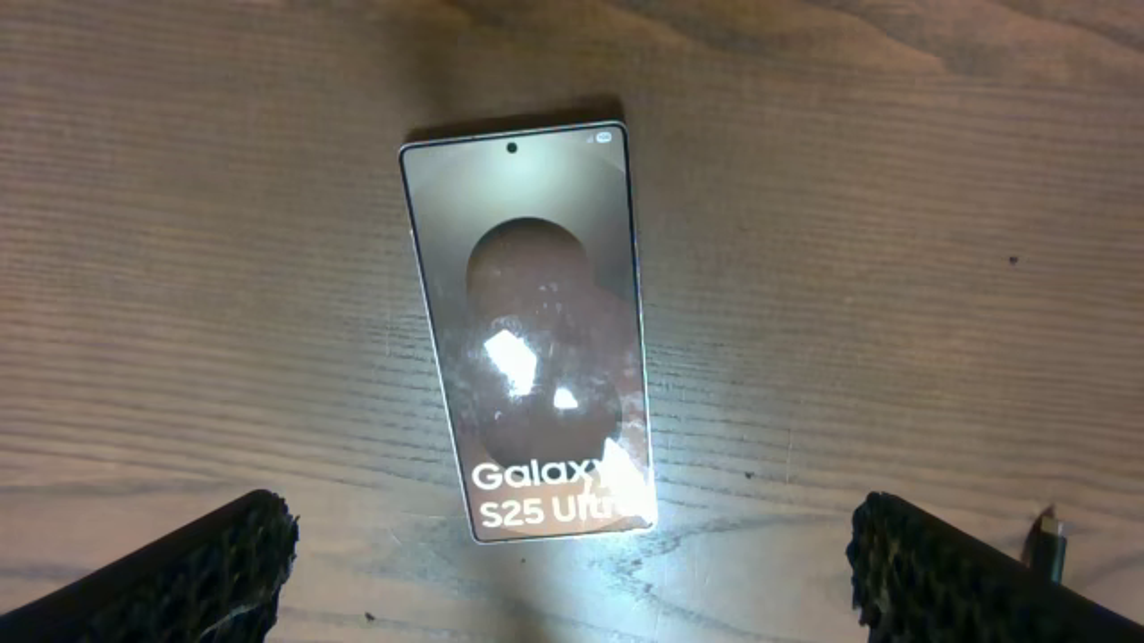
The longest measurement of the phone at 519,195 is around 15.9 centimetres.
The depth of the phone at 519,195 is 19.8 centimetres.
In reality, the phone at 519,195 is 7.6 centimetres wide.
